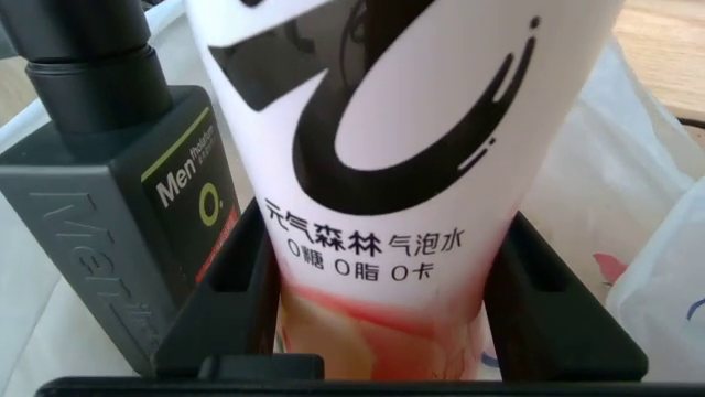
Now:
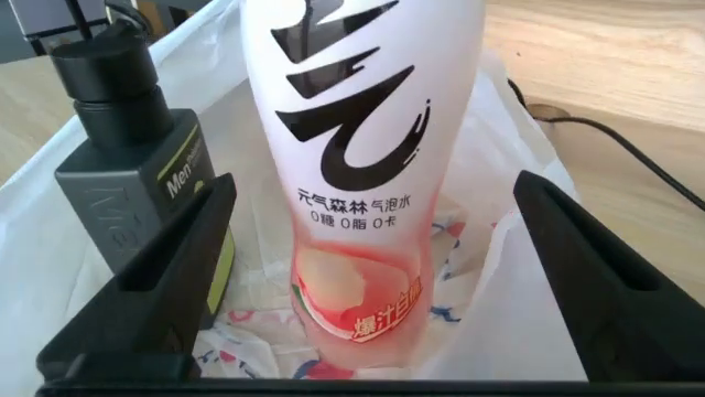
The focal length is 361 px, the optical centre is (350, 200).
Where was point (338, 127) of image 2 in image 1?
moved
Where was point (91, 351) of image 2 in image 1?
on the gripper
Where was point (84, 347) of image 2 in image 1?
on the gripper
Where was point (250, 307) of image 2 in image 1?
hidden
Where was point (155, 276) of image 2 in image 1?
on the gripper
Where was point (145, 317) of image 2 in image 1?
on the gripper
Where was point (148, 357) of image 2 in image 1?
on the gripper
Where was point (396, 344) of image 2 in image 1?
out of view
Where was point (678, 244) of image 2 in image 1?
out of view
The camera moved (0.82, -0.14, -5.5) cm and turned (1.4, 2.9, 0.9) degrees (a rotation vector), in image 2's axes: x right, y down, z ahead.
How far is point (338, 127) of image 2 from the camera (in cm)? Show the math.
Same point in image 1: it moved, so can't triangulate
Estimated depth ≈ 9.0 cm
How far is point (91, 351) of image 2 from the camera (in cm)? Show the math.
Same point in image 1: it moves with the camera, so can't triangulate
Estimated depth ≈ 6.2 cm
